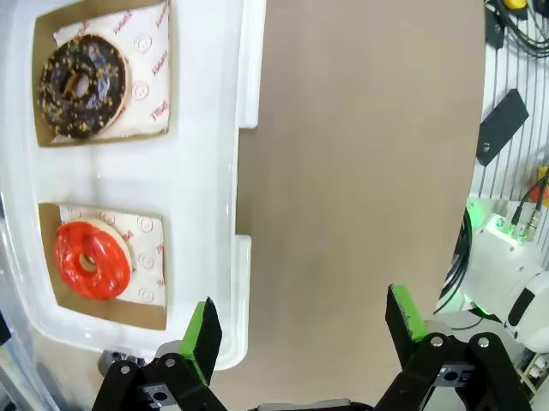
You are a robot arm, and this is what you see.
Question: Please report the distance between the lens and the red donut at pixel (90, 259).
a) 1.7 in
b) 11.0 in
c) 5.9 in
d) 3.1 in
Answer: b)

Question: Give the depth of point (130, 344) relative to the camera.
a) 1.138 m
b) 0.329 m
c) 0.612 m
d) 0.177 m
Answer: b)

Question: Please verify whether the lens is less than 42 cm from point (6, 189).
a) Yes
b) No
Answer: a)

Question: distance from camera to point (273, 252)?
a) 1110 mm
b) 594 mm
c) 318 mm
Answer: c)

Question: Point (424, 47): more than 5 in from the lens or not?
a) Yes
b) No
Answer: a)

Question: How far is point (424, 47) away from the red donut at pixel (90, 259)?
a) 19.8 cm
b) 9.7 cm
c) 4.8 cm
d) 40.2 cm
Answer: d)

